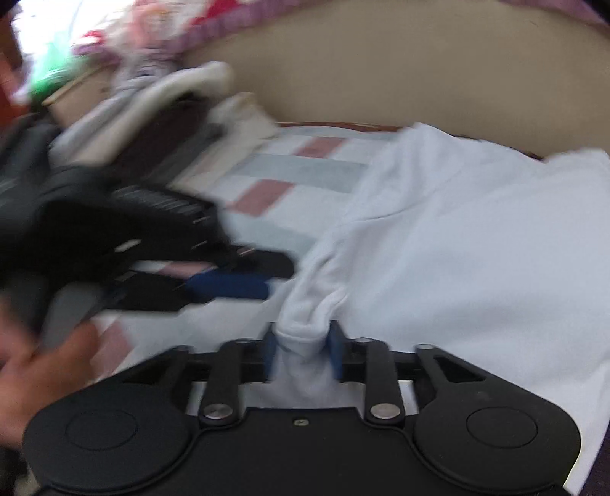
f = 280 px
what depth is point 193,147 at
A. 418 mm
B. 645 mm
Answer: A
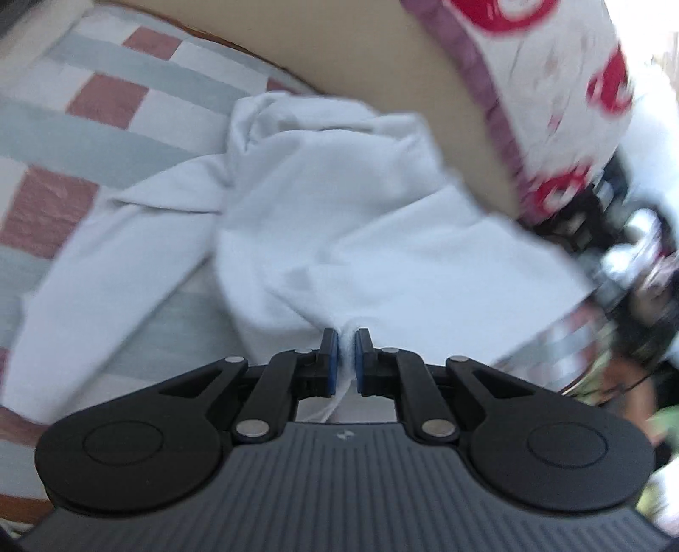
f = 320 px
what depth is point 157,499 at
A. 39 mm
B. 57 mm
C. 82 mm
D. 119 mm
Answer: A
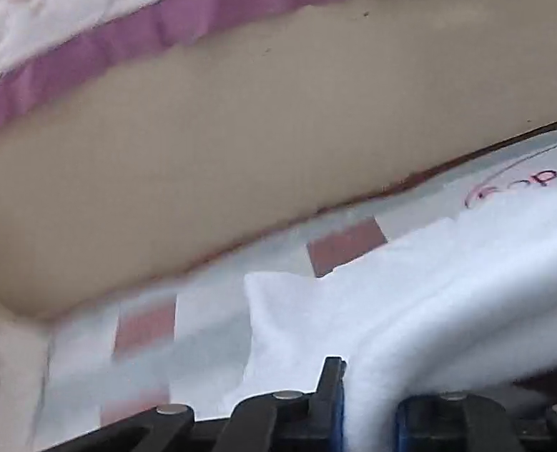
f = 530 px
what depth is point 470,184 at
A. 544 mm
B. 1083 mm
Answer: A
